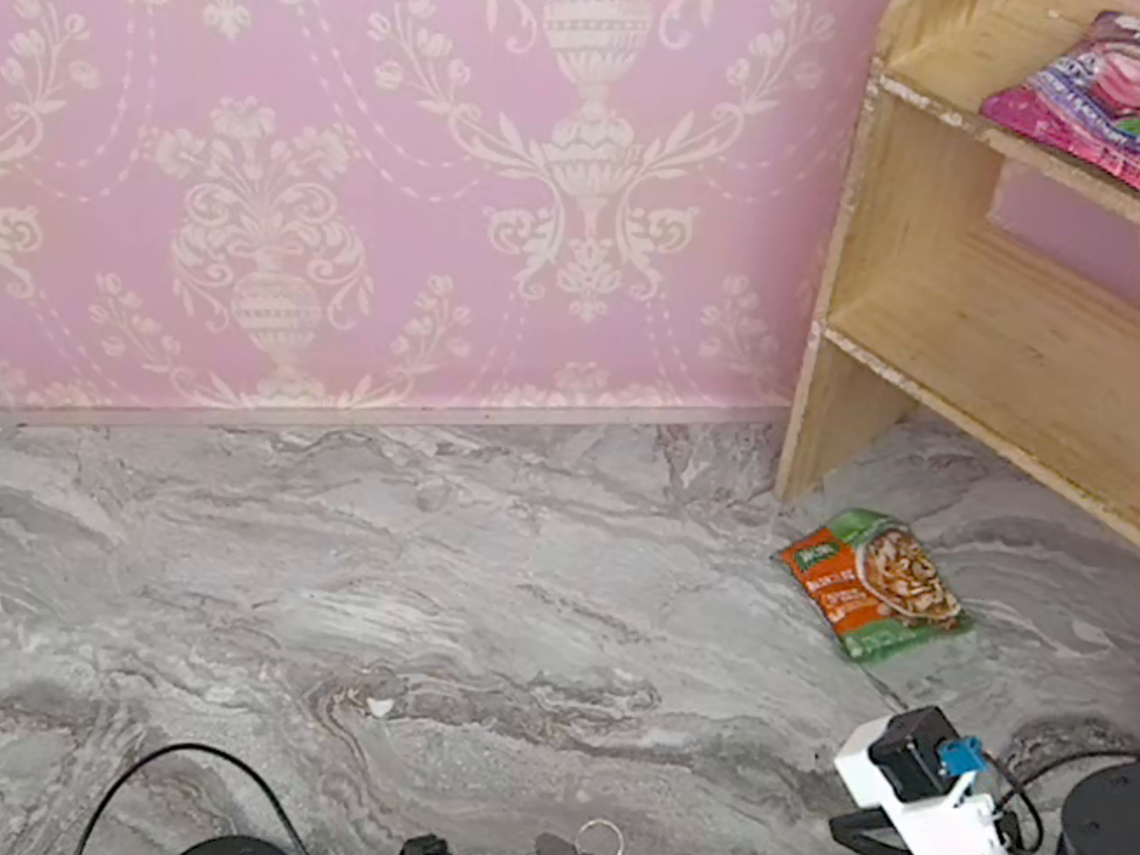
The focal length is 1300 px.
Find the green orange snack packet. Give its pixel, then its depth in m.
(868, 580), 1.103 m
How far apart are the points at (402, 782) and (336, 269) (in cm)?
46.0
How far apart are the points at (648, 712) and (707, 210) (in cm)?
42.0
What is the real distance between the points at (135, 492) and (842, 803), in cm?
67.1
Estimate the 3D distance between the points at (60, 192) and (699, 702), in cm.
67.9
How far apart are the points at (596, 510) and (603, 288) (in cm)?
19.8
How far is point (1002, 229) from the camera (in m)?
1.106
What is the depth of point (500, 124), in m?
1.036
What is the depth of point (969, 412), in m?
0.944
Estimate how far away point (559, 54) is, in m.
0.992
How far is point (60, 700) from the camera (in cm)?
104.0
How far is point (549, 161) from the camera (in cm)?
106.4
